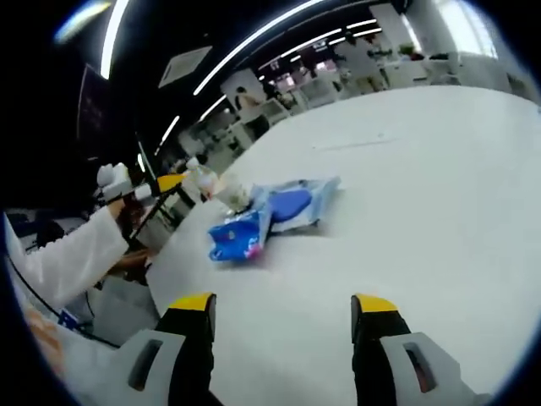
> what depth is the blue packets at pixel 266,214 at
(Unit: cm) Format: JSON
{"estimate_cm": 30}
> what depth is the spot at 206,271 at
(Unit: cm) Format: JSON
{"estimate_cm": 34}
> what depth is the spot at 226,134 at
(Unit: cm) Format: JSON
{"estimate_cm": 432}
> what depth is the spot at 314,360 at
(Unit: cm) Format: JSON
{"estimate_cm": 13}
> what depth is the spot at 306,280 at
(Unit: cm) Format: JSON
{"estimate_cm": 22}
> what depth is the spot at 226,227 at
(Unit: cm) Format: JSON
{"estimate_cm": 32}
